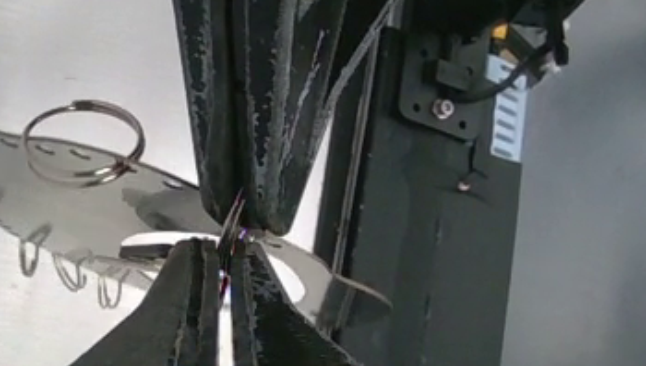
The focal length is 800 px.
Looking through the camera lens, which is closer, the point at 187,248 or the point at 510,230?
the point at 187,248

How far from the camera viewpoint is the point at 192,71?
5.01 inches

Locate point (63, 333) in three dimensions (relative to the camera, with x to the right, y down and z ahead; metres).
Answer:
(-0.137, 0.079, 0.412)

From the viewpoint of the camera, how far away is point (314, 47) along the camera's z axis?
14.0cm

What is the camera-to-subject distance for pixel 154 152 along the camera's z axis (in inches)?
17.73

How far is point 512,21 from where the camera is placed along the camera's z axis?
0.52m

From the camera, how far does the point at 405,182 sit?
0.54 metres

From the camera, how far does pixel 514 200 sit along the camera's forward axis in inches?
23.09

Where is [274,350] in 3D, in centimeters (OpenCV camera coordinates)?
(-0.6, 1.9, 9.3)

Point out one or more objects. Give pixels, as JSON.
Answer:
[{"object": "keyring", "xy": [93, 178]}]

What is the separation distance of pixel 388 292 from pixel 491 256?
0.09 m

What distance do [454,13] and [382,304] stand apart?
7.80 inches

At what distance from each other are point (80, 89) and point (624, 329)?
441mm

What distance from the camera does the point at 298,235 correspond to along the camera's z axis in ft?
1.61

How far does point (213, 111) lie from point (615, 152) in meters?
0.58

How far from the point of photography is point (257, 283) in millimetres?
117
